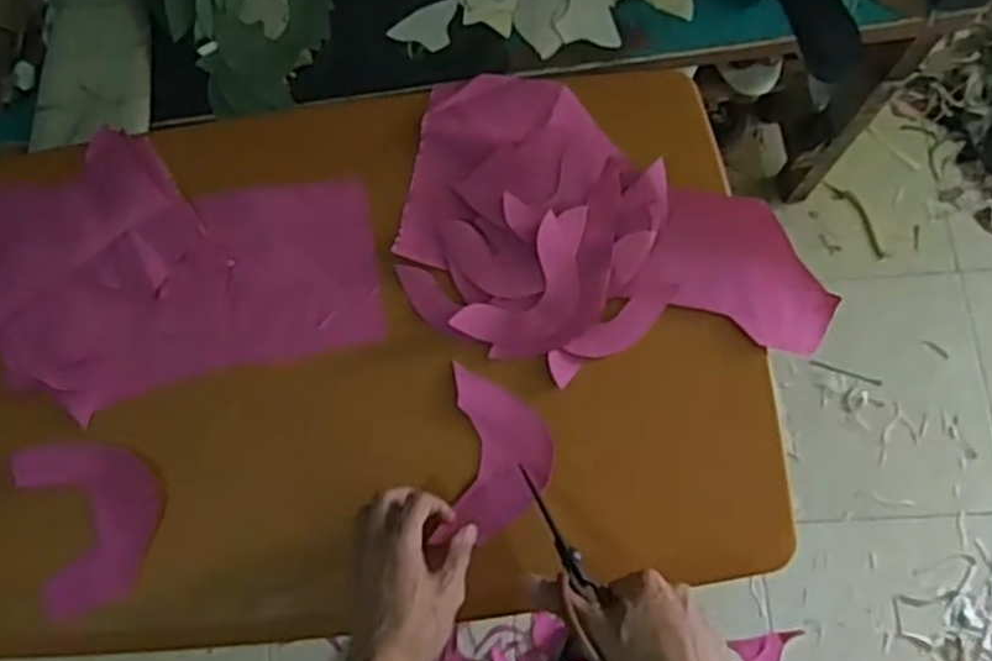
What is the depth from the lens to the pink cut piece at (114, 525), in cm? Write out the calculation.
Edge pixels: (78, 441), (78, 618)
Real size parallel to the image plane ≈ 15.0 cm
Size in the image = 618 - 441 = 177 px
Focal length ≈ 830 px
Distance = focal length × real size / size in the image = 830 × 15.0 / 177 = 70.3 cm
